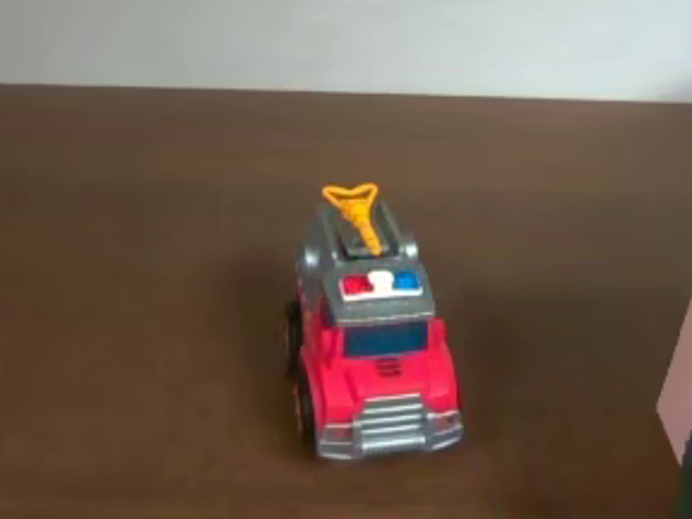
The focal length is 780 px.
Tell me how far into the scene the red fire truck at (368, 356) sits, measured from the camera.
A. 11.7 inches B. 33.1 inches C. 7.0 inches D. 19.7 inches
A. 11.7 inches
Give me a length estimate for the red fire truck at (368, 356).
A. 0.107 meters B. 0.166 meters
A. 0.107 meters
